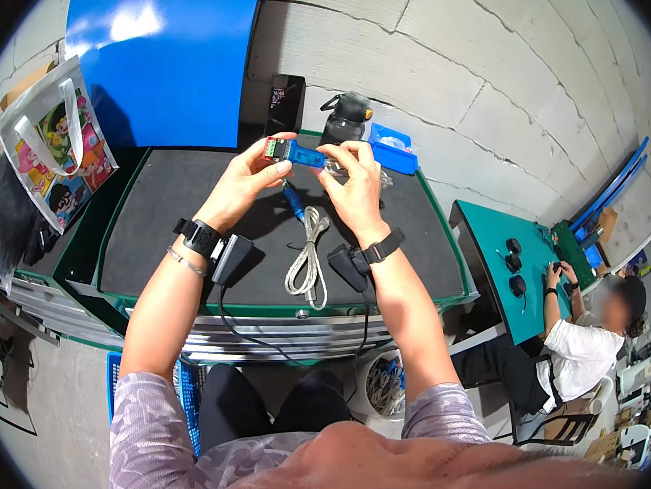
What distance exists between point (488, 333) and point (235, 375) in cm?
86.5

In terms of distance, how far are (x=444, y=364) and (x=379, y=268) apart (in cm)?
18.0

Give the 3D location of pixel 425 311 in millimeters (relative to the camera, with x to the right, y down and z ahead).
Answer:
(148, 99, 342)

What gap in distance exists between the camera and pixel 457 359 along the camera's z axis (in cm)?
120.8

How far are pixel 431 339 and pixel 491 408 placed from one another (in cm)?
153.5

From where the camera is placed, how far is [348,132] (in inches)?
19.92

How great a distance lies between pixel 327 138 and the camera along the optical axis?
1.738 ft

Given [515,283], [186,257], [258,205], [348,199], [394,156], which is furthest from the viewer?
[515,283]

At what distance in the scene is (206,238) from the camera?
27.3cm

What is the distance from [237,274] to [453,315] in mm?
1607

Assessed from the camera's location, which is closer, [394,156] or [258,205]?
[258,205]

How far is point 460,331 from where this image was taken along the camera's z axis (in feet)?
4.796

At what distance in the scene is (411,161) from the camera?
23.24 inches

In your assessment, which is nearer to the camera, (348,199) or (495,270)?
(348,199)

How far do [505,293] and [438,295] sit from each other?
48.0 centimetres

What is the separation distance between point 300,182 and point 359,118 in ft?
0.616

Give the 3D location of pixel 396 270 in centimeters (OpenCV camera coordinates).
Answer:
(10.2, 3.7, 34.7)

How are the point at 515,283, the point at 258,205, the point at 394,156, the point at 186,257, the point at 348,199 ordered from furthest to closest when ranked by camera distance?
the point at 515,283
the point at 394,156
the point at 258,205
the point at 348,199
the point at 186,257

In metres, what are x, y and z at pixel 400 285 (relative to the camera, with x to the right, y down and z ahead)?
(0.108, 0.059, 0.345)

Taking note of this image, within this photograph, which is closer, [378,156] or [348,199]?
[348,199]

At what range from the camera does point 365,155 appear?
1.101 ft

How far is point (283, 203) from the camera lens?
1.494 ft

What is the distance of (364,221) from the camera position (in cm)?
33.8
